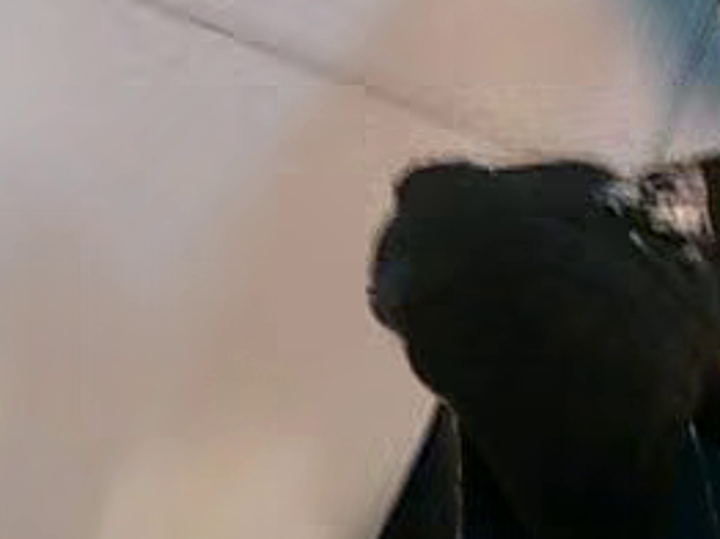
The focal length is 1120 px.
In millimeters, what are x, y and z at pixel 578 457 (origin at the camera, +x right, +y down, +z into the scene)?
(15, 13, 75)

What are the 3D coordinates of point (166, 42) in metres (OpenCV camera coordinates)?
(-0.140, -0.165, 0.815)

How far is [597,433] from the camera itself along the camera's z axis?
7.6 centimetres

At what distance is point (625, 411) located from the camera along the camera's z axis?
7.7 cm

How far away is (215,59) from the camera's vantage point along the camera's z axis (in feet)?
2.639

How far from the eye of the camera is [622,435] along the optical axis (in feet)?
0.249

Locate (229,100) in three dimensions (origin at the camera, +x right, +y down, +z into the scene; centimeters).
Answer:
(-9.2, -12.0, 79.7)

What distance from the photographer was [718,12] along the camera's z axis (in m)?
0.781

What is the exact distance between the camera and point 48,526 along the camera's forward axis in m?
0.707

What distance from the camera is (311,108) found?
2.577ft

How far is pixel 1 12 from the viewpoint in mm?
838

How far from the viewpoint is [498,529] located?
73 mm
